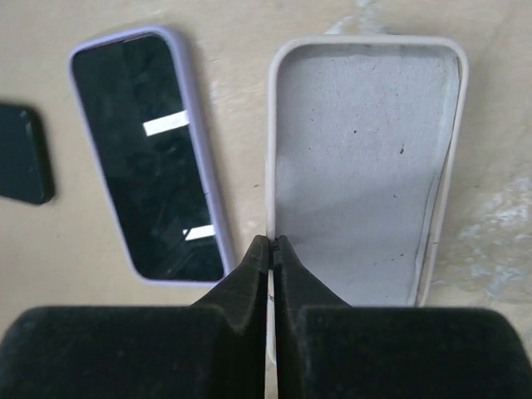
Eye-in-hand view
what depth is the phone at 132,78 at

around 7.6 inches

